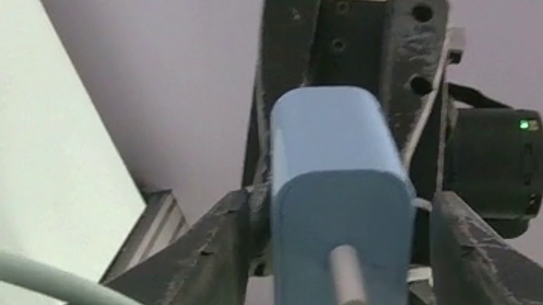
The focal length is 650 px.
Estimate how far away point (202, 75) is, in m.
0.763
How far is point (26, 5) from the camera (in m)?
0.651
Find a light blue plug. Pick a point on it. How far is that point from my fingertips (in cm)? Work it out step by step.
Where the fingertips would meet: at (342, 202), depth ≈ 14.9 cm
Light blue plug: at (342, 182), depth ≈ 12.7 cm
Ahead = object depth − fingertip depth = 12.7 − 14.9 = -2.2 cm
Right of the fingertips ≈ 0.0 cm
Down from the fingertips ≈ -0.7 cm
Distance = √(ahead² + right² + down²) = √((-2.2)² + 0.0² + (-0.7)²) = 2.3 cm
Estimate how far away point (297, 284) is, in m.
0.134
